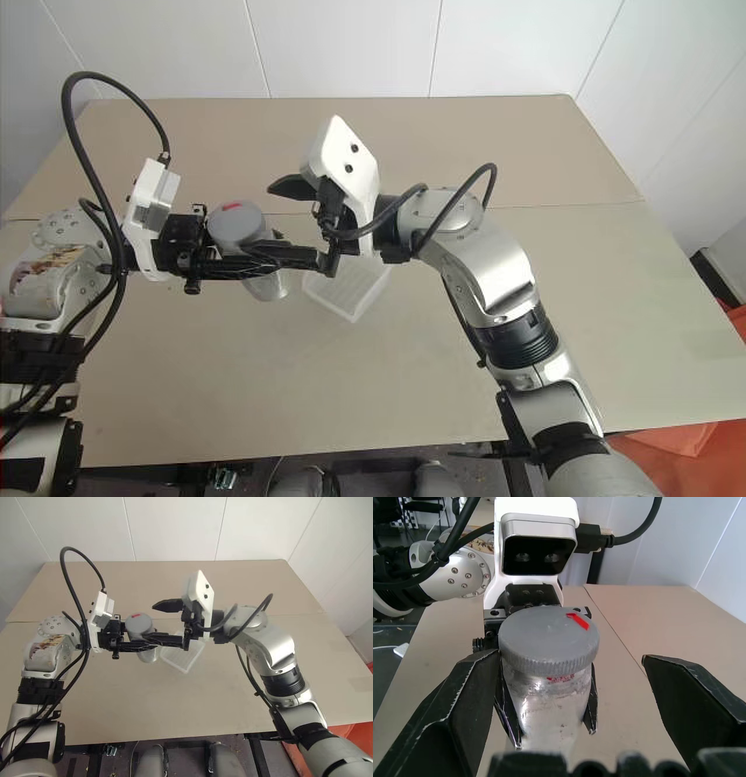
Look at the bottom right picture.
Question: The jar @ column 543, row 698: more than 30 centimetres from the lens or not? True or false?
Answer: False

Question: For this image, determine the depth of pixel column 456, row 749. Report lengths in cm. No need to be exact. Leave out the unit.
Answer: 6

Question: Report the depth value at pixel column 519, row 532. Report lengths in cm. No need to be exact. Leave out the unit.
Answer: 12

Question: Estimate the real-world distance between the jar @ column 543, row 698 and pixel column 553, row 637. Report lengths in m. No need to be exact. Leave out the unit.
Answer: 0.03

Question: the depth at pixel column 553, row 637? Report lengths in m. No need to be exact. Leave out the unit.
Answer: 0.10

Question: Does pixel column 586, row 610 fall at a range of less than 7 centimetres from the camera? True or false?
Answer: False

